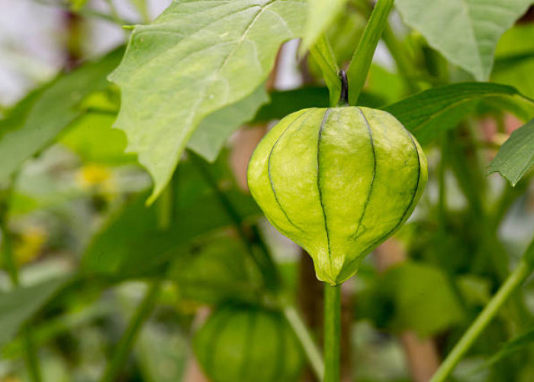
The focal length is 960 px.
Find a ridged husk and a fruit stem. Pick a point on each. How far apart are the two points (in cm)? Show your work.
Ridged husk: at (338, 183), depth ~ 22.5 cm
Fruit stem: at (343, 89), depth ~ 23.9 cm
Offset across the image ~ 2.4 cm
Depth offset = 23.9 - 22.5 = 1.4 cm
Straight-line distance = sqrt(offset across the image**2 + depth offset**2) = sqrt(2.4**2 + 1.4**2) = 2.8 cm
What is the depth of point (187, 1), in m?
0.24
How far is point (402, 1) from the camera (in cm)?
26.6
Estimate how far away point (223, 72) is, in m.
0.22
